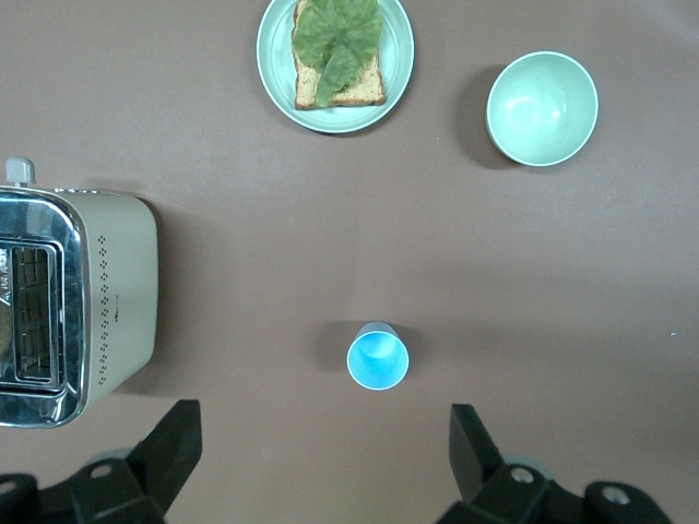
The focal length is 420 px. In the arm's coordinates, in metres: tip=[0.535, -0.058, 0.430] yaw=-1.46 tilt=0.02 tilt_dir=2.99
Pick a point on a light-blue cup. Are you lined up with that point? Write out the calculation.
Light-blue cup: at (377, 355)
Where the gripper would land: (347, 278)
Offset right in the picture ≈ 0.040 m
Offset up in the picture ≈ -0.109 m
Picture right, in the arm's axes = (cos(yaw), sin(yaw)) = (cos(-1.46), sin(-1.46)) = (0.111, -0.994)
Picture up, in the arm's axes = (-sin(yaw), cos(yaw)) = (0.994, 0.111)
Move = offset right × picture right + offset up × picture up = 0.040 × (0.111, -0.994) + (-0.109) × (0.994, 0.111) = (-0.104, -0.052) m
Goal = tip + move = (0.535, -0.058) + (-0.104, -0.052) = (0.431, -0.110) m
Length of the move = √((-0.104)² + (-0.052)²) = 0.116 m
Lined up (within 0.02 m)? 0.116 ≥ 0.02, so no
